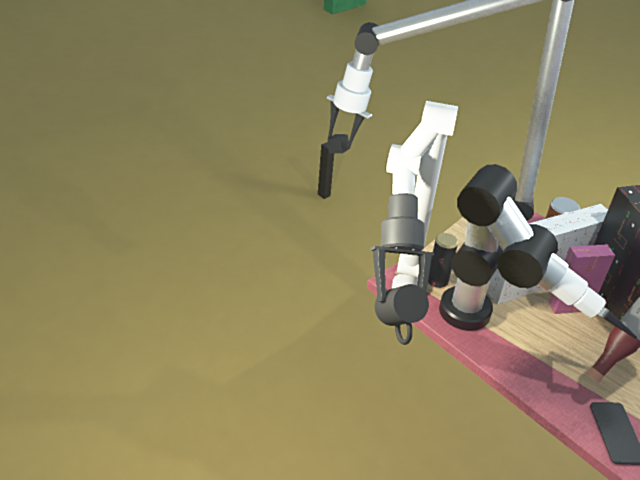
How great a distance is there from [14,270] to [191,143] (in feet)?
3.388

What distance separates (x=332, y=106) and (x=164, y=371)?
103.2 centimetres

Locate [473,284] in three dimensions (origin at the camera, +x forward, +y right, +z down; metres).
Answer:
(1.510, 0.327, 0.095)

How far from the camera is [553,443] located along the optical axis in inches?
83.66

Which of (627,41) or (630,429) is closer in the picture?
(630,429)

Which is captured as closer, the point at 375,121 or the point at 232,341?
the point at 232,341

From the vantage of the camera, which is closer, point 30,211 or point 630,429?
point 630,429

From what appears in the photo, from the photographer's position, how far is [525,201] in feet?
5.824

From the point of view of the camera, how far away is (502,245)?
140.7 cm

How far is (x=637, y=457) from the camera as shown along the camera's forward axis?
135.4 cm

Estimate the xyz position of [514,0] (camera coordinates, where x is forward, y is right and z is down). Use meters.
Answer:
(1.482, 0.407, -0.501)

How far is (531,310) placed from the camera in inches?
65.18

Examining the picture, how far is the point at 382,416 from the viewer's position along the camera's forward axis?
216.1cm

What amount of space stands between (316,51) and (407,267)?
107.92 inches

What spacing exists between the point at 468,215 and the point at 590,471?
1080mm

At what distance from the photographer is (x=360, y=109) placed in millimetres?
1713

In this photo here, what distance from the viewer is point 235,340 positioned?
7.737ft
